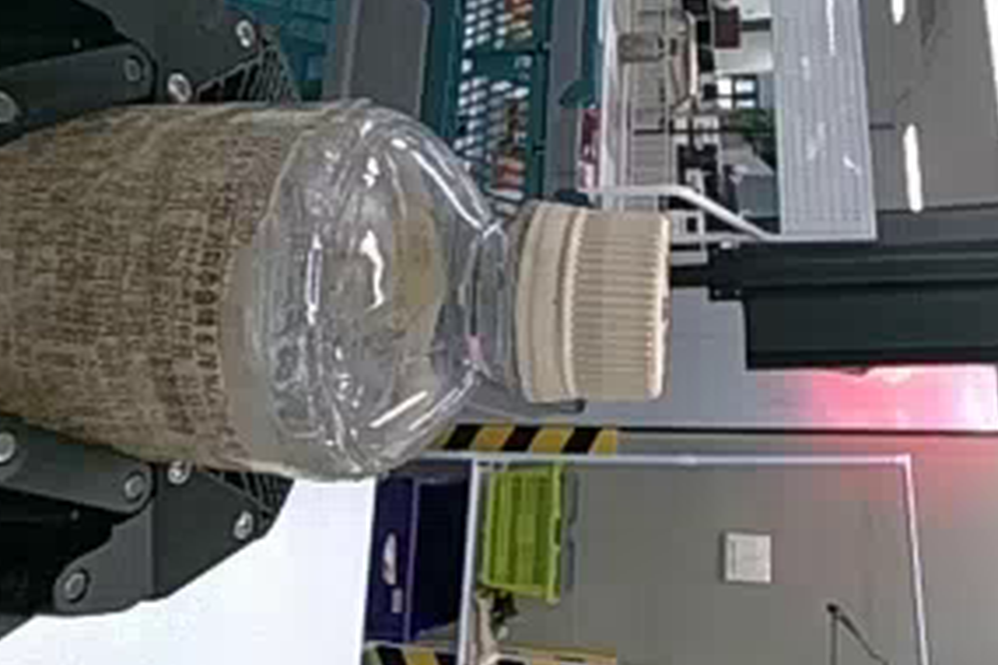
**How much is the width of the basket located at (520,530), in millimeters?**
216mm

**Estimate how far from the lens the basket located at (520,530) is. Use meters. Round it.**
1.96m

